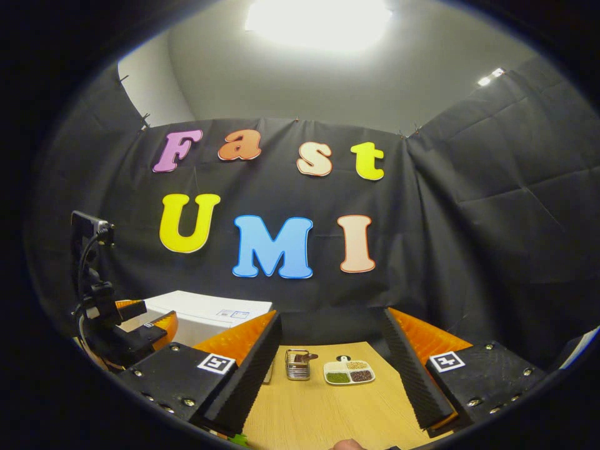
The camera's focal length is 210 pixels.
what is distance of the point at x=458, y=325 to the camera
Around 52.1 centimetres.

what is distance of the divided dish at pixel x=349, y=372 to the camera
Around 45.0 centimetres.

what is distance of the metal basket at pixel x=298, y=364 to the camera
Around 45.9 centimetres.

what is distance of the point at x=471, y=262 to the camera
Around 56.2 centimetres.

